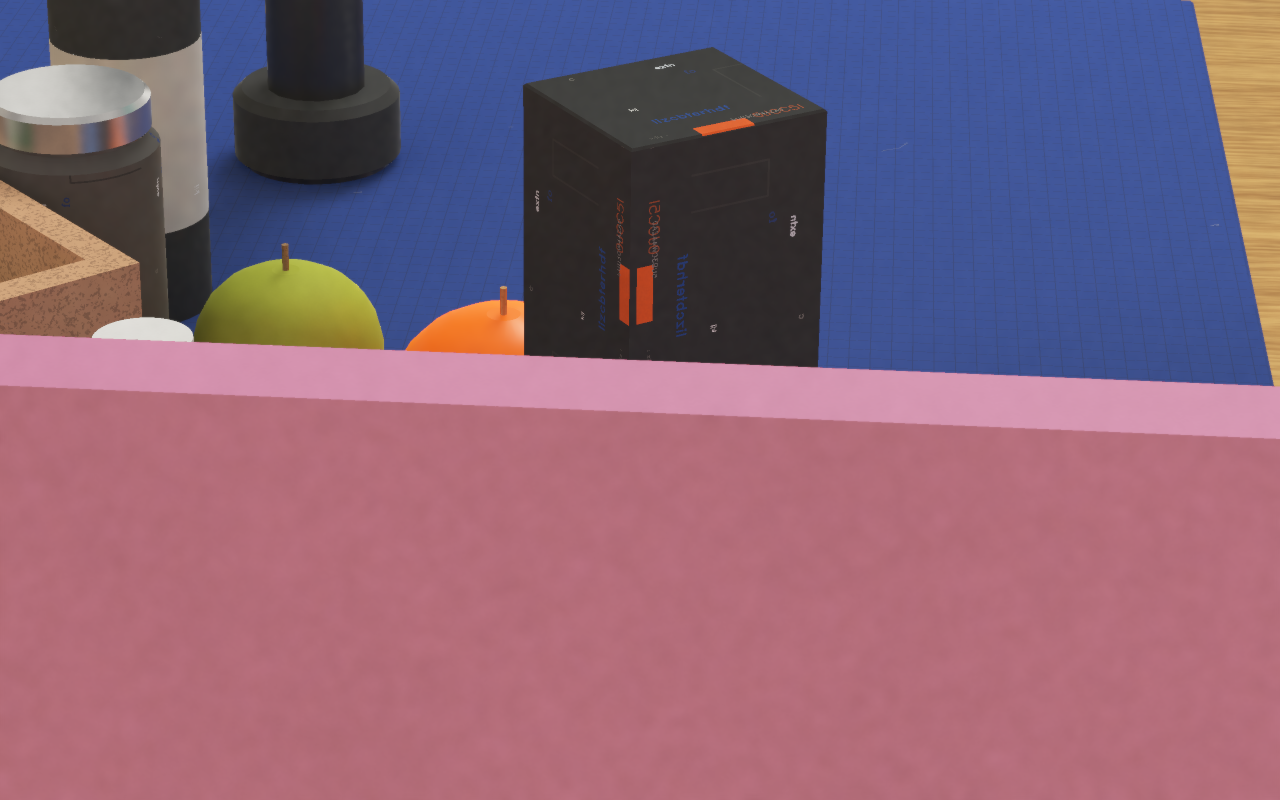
I'd like to know which is nearer the camera: the spot at pixel 624,145 or the spot at pixel 105,102.
spot at pixel 624,145
What depth would a depth sensor at the camera report for the spot at pixel 1000,159 (feet)? Digits only.
5.3
Which sits further from the lens, the spot at pixel 517,249 or the spot at pixel 110,119?
spot at pixel 517,249
What is the distance between the camera and the spot at pixel 885,763 (feet)? Digits only.
2.0
How far does the camera sit from the spot at pixel 332,279 (feet)? Digits only.
4.3
Based on this photo, what's the distance between the spot at pixel 624,145 and the spot at pixel 1000,159 (feet)? Digits only.
1.8
Distance of the spot at pixel 332,279 relative to the spot at pixel 110,119 (feet)? Digits only.
0.4
